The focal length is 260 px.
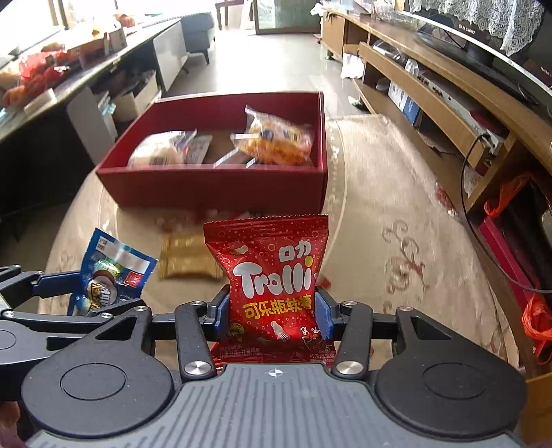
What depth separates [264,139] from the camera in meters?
0.27

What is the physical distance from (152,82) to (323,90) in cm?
76.6

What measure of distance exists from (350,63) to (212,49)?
138.6 centimetres

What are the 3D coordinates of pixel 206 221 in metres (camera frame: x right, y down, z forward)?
(-0.081, -0.013, 0.289)

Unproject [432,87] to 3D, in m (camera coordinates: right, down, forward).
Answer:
(0.375, -0.350, 0.462)

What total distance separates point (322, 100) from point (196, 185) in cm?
20.1

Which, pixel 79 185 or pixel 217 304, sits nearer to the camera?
pixel 217 304

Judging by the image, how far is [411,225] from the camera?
27.3 centimetres

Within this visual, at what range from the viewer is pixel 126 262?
0.563 feet

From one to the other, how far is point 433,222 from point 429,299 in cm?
10.1

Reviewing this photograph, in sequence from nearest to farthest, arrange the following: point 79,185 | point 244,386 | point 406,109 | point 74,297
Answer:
1. point 244,386
2. point 74,297
3. point 79,185
4. point 406,109

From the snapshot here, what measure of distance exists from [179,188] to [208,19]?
63.35 inches

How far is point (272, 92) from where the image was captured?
0.34 metres

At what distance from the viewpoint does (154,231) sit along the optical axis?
28.5 cm

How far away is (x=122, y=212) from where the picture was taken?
306mm

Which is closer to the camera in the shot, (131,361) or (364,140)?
(131,361)

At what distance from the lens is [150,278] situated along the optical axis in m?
0.25

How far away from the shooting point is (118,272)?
0.544ft

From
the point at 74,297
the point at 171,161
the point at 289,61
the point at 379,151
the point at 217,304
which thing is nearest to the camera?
the point at 217,304

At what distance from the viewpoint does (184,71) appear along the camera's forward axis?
132.9 cm

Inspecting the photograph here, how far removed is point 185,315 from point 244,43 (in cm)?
233.8

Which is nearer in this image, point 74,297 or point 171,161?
point 74,297

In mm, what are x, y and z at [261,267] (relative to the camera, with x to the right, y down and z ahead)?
(-8, 18, 133)
